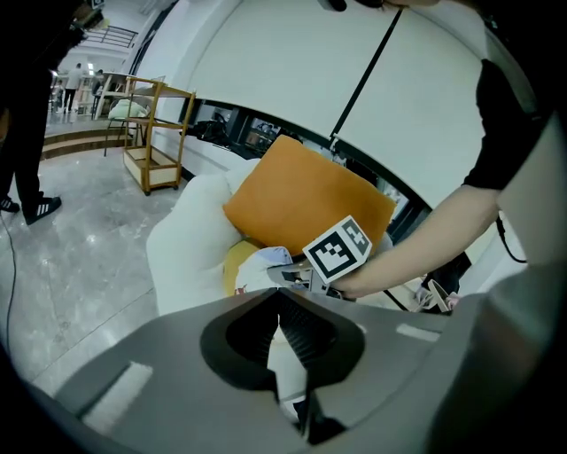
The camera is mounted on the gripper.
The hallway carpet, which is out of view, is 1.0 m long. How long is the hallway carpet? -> The hallway carpet is 1.0 m long.
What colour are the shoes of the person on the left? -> Black with white stripes
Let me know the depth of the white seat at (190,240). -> It's roughly 33.0 cm from the lens.
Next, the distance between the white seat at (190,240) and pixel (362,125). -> About 106.0 cm.
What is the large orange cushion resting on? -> A white sofa
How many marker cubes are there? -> One
